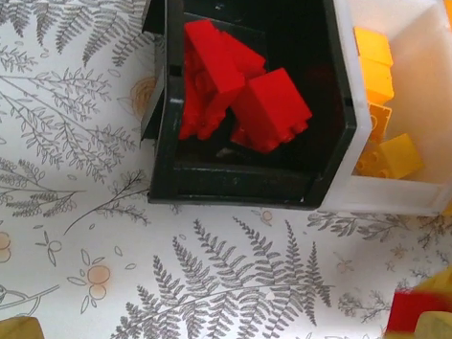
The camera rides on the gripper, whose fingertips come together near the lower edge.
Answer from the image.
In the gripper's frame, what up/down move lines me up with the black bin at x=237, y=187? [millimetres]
down by 26 mm
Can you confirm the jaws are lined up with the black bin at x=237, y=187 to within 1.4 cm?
no
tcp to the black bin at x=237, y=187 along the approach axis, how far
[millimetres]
144 mm
